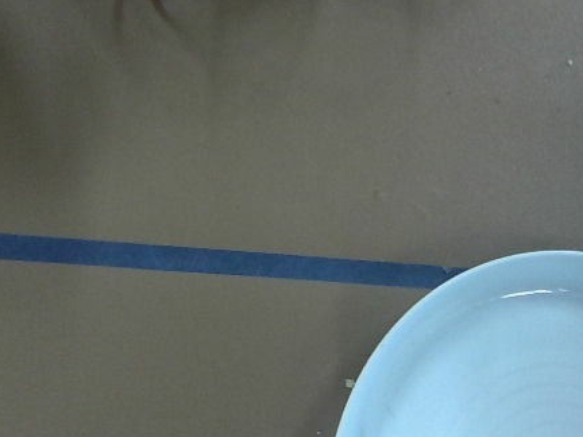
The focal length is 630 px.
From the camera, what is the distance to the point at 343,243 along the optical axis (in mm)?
246

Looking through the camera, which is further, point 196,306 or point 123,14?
point 123,14

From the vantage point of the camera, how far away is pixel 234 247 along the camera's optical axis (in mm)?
240

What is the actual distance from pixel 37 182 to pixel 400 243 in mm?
142

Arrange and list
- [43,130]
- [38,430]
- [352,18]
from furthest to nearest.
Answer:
1. [352,18]
2. [43,130]
3. [38,430]

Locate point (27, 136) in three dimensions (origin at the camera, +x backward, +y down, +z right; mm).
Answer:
(-243, -32, -102)

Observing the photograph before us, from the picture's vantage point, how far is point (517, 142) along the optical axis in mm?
265

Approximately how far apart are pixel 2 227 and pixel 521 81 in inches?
8.72

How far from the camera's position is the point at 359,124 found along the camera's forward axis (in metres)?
0.259

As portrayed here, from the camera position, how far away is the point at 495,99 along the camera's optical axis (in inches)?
10.62

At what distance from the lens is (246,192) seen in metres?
0.247

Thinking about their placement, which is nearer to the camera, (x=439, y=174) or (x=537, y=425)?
(x=537, y=425)

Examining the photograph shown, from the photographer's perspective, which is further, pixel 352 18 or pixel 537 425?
pixel 352 18

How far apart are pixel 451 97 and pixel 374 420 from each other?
5.40 inches

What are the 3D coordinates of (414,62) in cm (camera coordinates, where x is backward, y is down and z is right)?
(-27.0, -6.8, 5.4)

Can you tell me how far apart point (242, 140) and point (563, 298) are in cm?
14.0

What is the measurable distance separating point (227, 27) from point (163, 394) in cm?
15.0

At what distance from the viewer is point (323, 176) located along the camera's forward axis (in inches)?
9.91

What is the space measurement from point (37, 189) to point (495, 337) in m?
0.182

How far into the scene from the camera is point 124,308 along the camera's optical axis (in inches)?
9.07

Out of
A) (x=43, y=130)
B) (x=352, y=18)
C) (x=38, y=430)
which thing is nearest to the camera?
(x=38, y=430)

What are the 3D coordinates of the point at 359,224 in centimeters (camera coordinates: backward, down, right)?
(-24.8, 0.2, 2.7)

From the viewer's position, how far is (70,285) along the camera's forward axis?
0.756 ft
